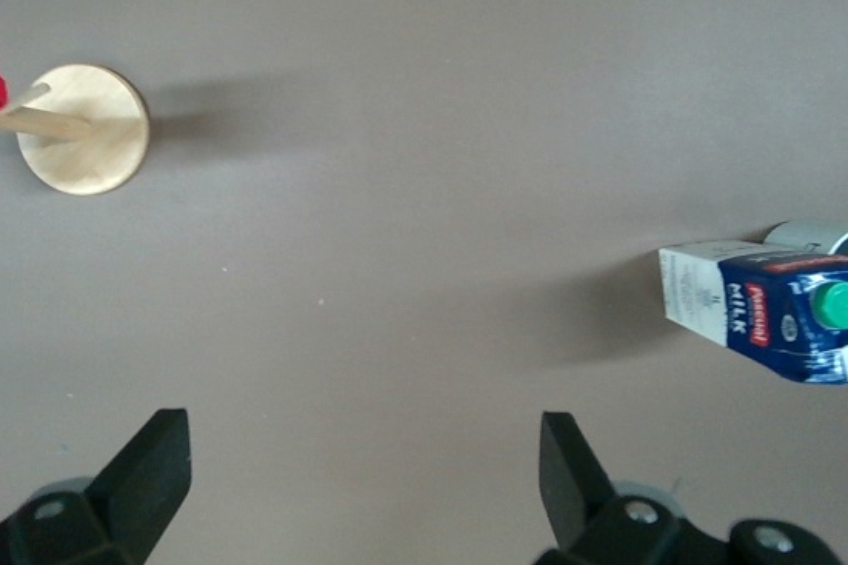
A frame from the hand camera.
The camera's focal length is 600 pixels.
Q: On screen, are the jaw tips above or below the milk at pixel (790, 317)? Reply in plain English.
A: The jaw tips appear below the milk at pixel (790, 317) in the photo.
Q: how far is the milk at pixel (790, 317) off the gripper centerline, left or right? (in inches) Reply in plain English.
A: Lining my fingers up with the milk at pixel (790, 317) takes a sideways move of 10.7 in right.
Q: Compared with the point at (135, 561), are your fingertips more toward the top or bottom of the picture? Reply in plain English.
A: The fingertips are closer to the top edge than the point at (135, 561).
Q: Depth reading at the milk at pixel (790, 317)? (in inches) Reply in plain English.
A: Relative to the camera, the milk at pixel (790, 317) sits at a depth of 15.7 in.
